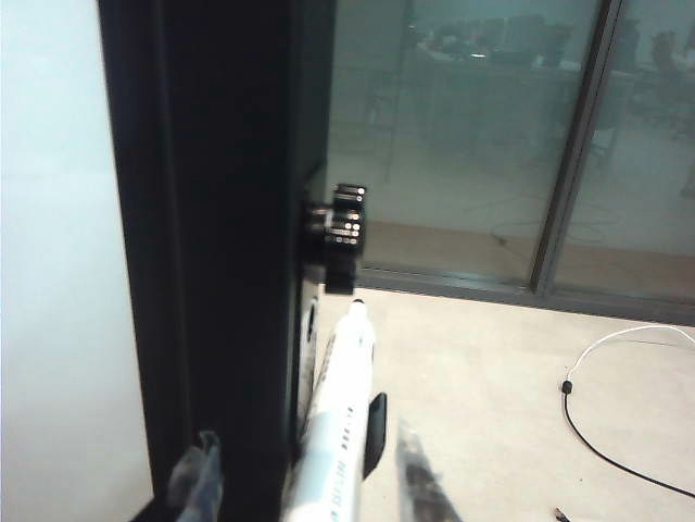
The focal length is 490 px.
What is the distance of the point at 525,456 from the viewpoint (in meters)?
1.201

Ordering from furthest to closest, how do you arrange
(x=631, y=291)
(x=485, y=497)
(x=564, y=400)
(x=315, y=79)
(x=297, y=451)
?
(x=631, y=291) > (x=564, y=400) > (x=485, y=497) > (x=297, y=451) > (x=315, y=79)

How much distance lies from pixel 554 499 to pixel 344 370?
1.178m

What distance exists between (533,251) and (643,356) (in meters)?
0.483

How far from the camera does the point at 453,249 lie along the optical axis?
1774mm

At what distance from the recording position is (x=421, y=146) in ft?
5.290

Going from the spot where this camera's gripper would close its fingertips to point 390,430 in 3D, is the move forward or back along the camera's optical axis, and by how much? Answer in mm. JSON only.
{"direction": "forward", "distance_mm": 1142}

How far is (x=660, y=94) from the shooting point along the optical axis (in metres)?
1.455

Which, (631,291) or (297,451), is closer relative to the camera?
(297,451)

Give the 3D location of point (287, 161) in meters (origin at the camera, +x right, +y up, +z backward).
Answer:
(-0.010, 0.015, -0.074)

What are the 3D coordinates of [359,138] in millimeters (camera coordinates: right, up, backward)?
(21, 396, -1620)

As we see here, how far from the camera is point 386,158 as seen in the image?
1.642m

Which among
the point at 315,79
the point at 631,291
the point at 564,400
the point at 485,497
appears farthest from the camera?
the point at 631,291

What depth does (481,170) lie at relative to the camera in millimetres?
1630

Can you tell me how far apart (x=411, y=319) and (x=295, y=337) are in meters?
1.635

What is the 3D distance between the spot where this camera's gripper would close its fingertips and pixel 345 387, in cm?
2.7

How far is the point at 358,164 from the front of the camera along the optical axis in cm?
166.1

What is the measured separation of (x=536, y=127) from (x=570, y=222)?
1.112 ft

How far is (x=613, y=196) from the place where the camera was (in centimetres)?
160.8

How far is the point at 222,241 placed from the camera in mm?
81

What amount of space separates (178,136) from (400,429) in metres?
1.260

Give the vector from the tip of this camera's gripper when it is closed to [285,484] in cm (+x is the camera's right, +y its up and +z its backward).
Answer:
(-0.5, -0.9, -0.7)

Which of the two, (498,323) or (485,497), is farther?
(498,323)

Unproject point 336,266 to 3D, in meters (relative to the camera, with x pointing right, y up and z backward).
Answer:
(-0.003, -0.001, -0.090)

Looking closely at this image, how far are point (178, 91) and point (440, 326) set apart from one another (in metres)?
1.659

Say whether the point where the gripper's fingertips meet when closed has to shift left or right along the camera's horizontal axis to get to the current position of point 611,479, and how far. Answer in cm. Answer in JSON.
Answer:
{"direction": "right", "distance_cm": 61.4}

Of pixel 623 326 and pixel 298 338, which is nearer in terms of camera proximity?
pixel 298 338
